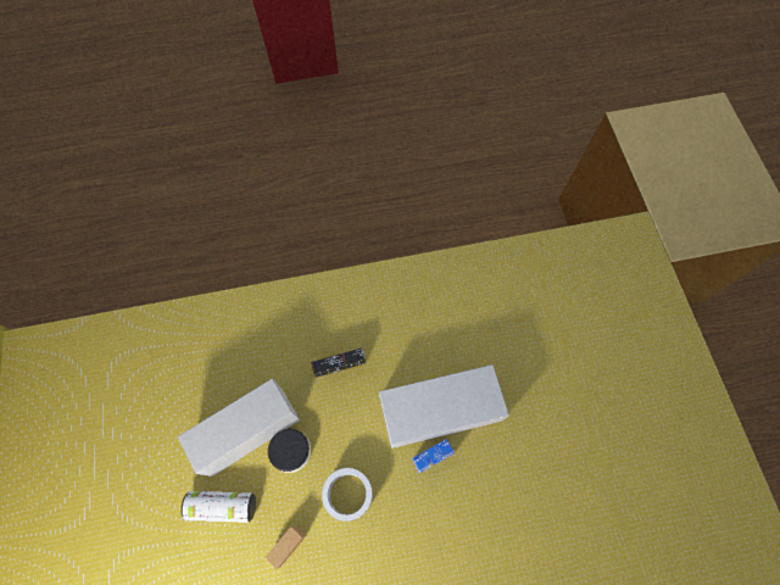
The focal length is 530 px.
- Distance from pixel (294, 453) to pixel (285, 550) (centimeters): 17.5
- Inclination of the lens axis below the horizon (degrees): 68
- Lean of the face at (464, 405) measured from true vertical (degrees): 90
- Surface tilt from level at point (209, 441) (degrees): 0
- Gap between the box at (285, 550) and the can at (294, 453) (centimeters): 10.0
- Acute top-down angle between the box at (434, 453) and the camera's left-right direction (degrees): 28
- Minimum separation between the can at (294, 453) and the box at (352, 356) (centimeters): 11.9
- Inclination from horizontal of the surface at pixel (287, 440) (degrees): 0
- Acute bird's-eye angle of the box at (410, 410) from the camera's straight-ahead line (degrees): 77
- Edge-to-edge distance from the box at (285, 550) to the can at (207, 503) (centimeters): 6.9
